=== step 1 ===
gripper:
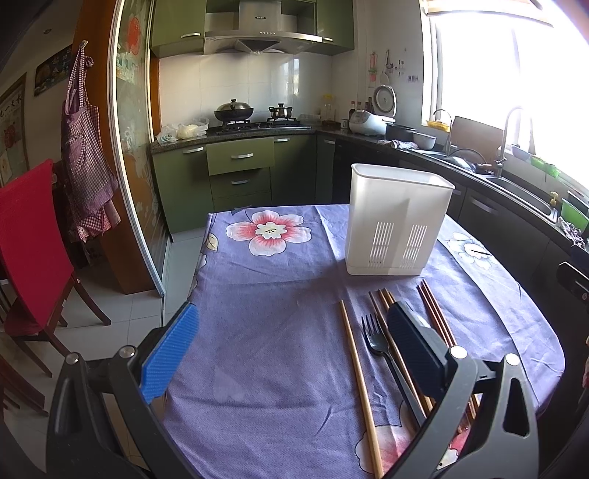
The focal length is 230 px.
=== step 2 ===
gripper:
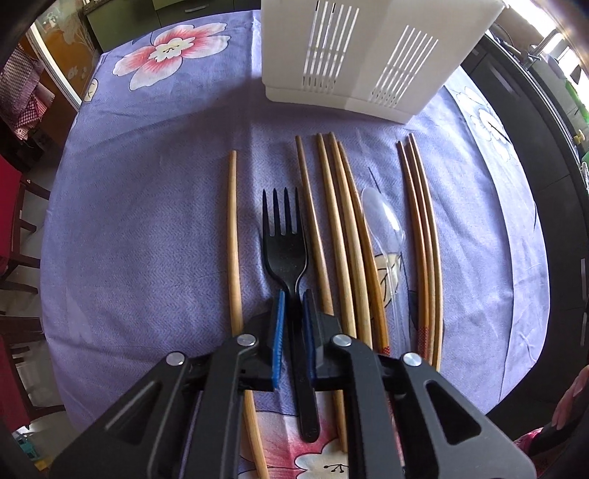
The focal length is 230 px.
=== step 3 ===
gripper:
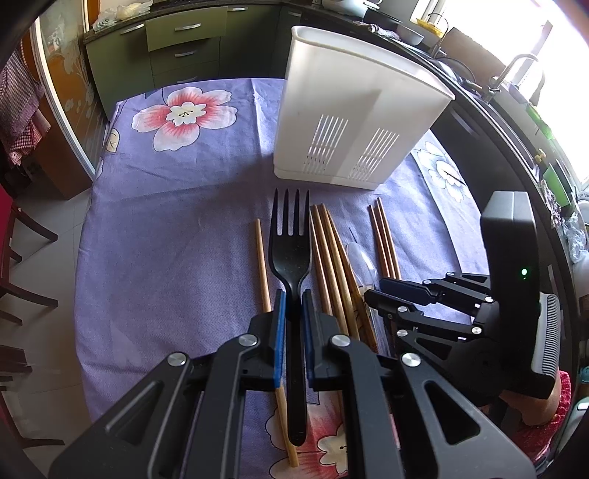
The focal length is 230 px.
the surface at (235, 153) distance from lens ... 25.1 centimetres
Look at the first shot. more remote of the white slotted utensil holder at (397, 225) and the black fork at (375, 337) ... the white slotted utensil holder
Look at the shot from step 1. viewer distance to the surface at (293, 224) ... 47.0 centimetres
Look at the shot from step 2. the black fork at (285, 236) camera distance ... 13.5 centimetres
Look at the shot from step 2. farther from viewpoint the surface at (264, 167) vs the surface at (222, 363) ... the surface at (264, 167)
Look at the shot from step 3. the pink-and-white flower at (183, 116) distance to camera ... 26.7 centimetres
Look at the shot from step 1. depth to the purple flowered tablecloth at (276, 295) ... 30.4 centimetres
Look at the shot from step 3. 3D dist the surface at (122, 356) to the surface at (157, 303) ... 6.4 centimetres
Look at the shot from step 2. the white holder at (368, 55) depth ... 10.2 centimetres
